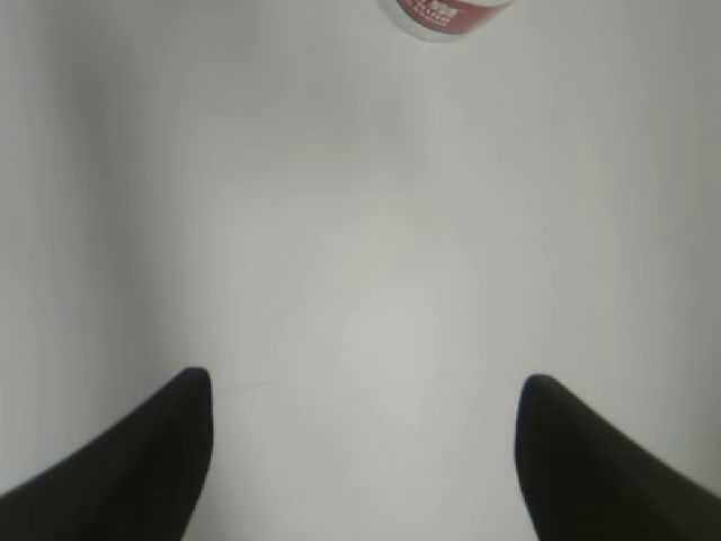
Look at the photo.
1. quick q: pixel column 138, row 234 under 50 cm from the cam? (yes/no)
Yes.
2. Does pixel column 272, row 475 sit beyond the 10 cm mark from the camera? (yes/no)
Yes.
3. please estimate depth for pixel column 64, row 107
Roughly 25.3 cm.
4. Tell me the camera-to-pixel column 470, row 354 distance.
Roughly 26.4 cm.
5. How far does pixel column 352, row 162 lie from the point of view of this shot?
Roughly 25.0 cm.
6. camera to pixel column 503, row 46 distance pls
Roughly 25.0 cm.
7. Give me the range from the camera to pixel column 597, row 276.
Roughly 26.4 cm.
